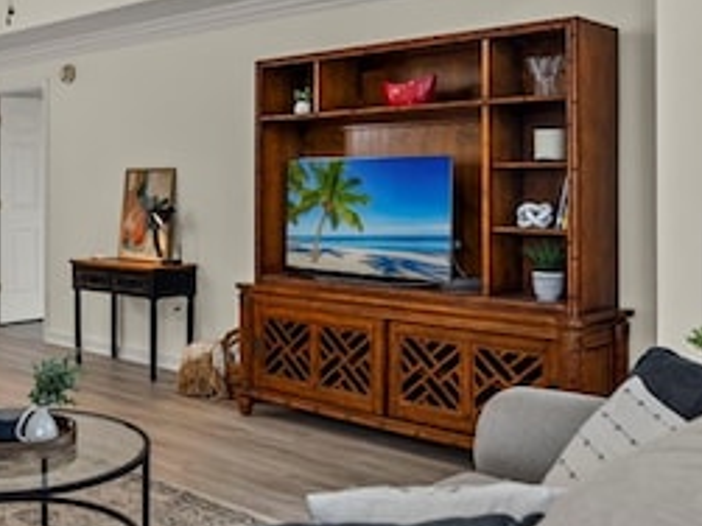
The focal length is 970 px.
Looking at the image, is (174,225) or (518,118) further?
(174,225)

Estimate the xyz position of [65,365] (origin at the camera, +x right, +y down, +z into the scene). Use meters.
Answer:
(-0.93, 0.34, 3.11)

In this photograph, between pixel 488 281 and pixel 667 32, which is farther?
pixel 488 281

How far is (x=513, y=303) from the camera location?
4.32m

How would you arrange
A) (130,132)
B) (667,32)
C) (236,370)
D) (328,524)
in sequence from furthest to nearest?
(130,132) → (236,370) → (667,32) → (328,524)

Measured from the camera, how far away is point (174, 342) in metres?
6.28

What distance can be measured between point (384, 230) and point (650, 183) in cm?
120

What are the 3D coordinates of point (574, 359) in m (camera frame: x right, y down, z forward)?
(0.86, 0.37, 4.17)

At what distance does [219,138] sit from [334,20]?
1.08 m

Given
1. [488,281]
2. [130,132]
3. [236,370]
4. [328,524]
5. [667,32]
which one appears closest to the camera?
[328,524]

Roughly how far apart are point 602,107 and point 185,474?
92.8 inches

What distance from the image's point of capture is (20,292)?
322 inches

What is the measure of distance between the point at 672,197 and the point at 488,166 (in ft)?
2.98

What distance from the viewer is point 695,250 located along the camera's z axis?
3785 mm

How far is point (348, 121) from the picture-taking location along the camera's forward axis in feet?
17.3

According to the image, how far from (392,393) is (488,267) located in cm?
72

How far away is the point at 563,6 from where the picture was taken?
4.67m

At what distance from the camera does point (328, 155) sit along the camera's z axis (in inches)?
212

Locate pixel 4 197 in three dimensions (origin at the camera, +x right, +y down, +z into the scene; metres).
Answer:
(-2.95, -0.55, 7.91)

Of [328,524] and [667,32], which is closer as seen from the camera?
[328,524]

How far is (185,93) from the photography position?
6.15 m

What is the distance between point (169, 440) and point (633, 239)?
227cm

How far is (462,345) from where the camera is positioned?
443 centimetres
